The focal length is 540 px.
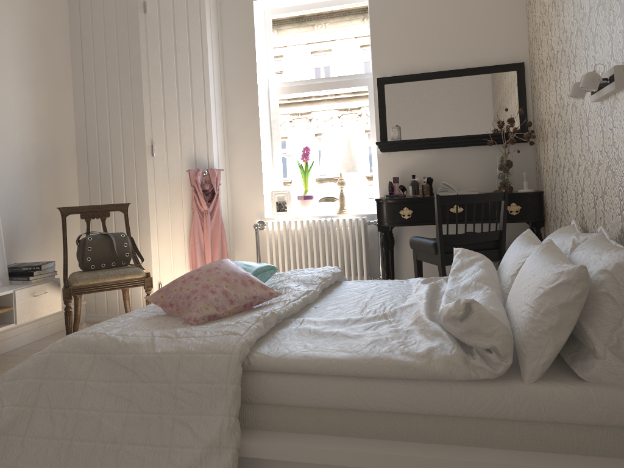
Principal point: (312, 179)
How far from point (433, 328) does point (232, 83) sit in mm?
3327

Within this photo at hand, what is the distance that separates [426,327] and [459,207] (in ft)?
7.05

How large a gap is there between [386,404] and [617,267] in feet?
2.27

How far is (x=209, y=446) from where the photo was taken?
1395mm

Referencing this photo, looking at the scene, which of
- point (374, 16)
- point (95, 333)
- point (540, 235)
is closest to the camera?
point (95, 333)

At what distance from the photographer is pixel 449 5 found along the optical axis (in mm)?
3982

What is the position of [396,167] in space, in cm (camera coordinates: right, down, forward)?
(64, -10, 410)

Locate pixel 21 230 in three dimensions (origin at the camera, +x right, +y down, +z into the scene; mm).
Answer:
(-1934, 338, 3574)

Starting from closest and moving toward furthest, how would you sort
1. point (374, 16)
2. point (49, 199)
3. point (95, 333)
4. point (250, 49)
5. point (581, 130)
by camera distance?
point (95, 333)
point (581, 130)
point (49, 199)
point (374, 16)
point (250, 49)

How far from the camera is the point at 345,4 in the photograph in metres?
4.47

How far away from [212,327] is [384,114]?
274 cm

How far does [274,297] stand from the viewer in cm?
202

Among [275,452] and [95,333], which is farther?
[95,333]

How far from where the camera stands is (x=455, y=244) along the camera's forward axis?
309 cm

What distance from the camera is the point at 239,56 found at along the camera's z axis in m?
4.44

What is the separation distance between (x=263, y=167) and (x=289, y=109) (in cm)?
57

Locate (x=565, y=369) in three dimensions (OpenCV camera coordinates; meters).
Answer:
(0.67, 0.50, 1.41)

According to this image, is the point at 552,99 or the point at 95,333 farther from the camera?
the point at 552,99

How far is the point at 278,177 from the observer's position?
182 inches

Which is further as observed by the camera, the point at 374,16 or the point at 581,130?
the point at 374,16

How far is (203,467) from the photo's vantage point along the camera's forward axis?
138cm

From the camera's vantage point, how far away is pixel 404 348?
1.48 meters

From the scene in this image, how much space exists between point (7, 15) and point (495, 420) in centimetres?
373
